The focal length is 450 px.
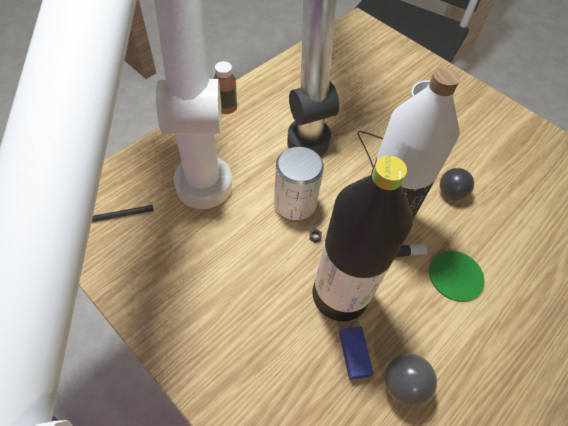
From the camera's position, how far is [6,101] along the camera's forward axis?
2044 millimetres

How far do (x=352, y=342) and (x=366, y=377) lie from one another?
5.1cm

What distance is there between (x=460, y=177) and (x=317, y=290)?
32.2cm

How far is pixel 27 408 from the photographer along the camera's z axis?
218mm

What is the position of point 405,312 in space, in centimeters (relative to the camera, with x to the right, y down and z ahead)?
(18.5, 15.0, 67.7)

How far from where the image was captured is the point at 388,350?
644mm

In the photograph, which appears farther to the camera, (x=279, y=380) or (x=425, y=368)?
(x=279, y=380)

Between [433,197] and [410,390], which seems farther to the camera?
[433,197]

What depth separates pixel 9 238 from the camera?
0.760ft

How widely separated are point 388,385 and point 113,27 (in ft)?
1.692

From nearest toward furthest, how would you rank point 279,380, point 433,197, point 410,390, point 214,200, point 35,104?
point 35,104, point 410,390, point 279,380, point 214,200, point 433,197

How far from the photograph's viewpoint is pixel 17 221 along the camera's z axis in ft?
0.771

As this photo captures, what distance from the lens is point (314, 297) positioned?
668mm

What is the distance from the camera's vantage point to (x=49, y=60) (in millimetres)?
268

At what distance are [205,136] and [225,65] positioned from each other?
0.231 m

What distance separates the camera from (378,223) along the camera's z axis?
1.489 ft

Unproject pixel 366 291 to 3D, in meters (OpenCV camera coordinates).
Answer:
(0.105, 0.101, 0.572)

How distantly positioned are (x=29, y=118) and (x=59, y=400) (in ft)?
4.603

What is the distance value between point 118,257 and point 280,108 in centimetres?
42.5

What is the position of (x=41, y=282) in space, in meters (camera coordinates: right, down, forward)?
(-0.127, 0.036, 0.233)

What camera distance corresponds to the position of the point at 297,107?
29.41 inches

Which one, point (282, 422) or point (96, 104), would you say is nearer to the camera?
point (96, 104)

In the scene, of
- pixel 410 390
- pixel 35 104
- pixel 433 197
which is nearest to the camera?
pixel 35 104
